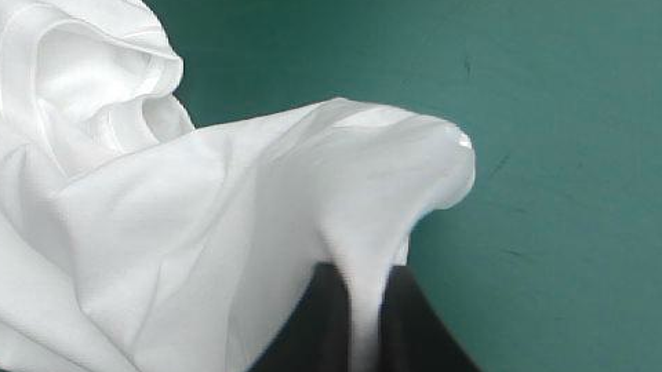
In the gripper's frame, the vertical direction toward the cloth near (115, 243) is down.
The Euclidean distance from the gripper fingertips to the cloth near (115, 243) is 0.18m.
